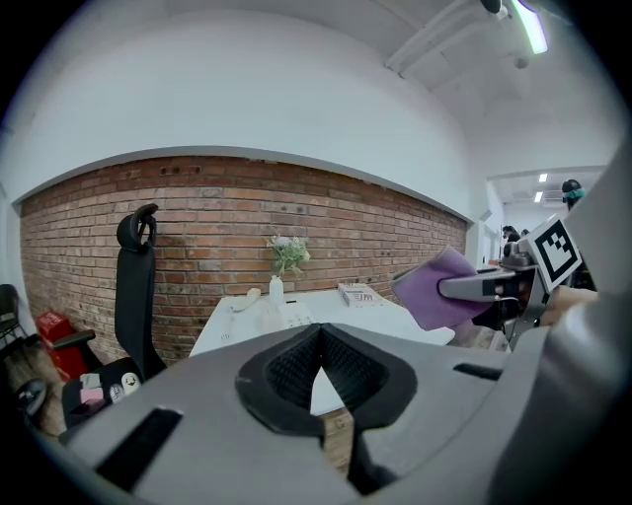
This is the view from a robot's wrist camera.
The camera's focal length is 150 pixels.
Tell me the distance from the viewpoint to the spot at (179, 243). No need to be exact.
56 centimetres.
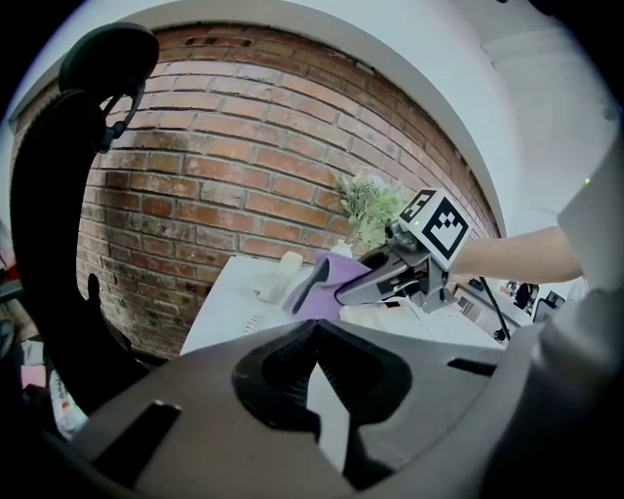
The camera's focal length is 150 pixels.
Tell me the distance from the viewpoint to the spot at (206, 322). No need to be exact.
17 centimetres.
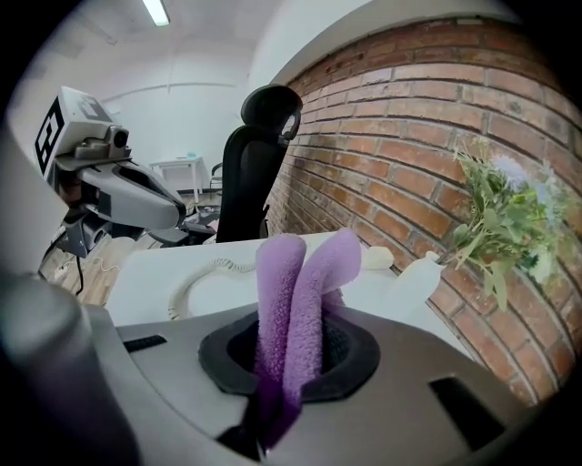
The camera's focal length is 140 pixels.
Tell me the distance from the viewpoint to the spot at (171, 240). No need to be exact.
42 centimetres.
